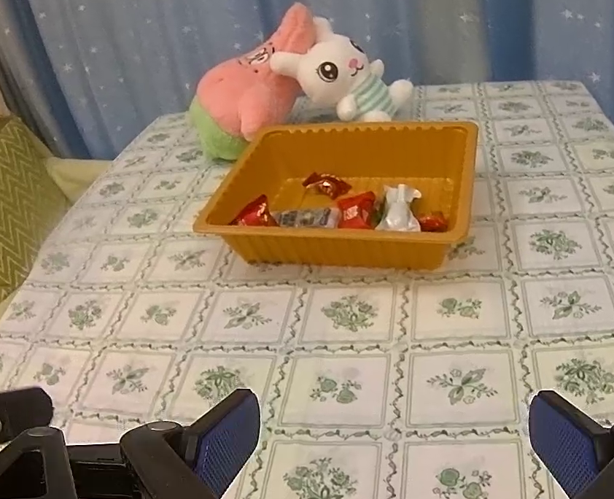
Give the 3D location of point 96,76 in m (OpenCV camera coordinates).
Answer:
(-0.589, -0.468, 1.372)

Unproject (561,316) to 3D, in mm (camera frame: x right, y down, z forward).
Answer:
(216, 57, 429)

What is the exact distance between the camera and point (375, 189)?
64.0 cm

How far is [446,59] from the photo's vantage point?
0.878 m

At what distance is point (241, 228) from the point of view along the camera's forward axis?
0.522 m

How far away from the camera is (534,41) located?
0.857m

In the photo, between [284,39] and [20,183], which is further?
[20,183]

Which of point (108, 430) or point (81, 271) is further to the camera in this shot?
point (81, 271)

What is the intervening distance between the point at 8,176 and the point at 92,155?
0.314 m

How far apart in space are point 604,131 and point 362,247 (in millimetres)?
414

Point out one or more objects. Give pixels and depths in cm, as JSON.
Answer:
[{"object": "table", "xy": [469, 319], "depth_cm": 45.1}]

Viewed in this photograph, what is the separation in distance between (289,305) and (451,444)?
8.42 inches

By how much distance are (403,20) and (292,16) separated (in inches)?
12.30

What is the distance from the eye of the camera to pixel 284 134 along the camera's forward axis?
0.669 m

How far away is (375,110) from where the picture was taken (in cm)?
73.4

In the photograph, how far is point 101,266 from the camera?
25.14 inches

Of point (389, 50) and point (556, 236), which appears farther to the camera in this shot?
point (389, 50)

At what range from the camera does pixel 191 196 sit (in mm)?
726
